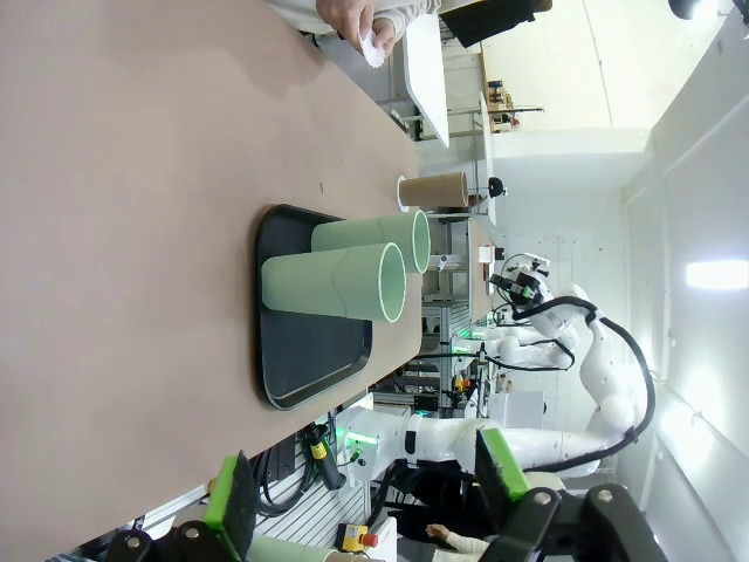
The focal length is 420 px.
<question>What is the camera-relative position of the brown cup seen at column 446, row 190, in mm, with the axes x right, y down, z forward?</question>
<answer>[185, -233, 957]</answer>
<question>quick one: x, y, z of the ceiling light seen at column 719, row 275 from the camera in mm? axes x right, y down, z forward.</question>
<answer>[2303, -98, 2094]</answer>
